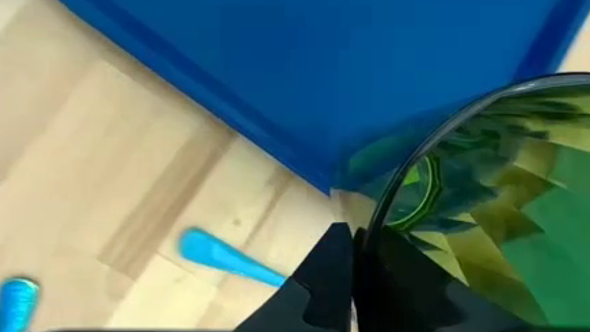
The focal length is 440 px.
Of the point at (410, 113) and the point at (585, 203), is the latter farther from the camera?
Nope.
Of the point at (318, 202) and the point at (278, 298), is the latter farther from the camera?
Nope.
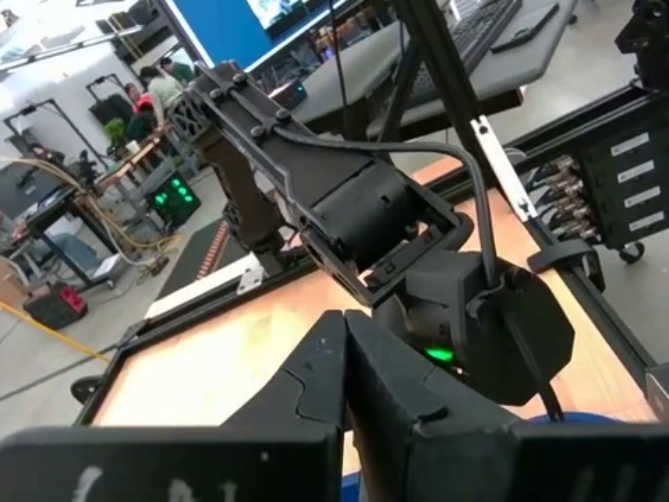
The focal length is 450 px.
Of the point at (364, 338) and the point at (328, 202), is the latter farther from the camera?
Yep.
Of the point at (46, 74) and the point at (431, 470), is the latter farther from the camera?
Nope.
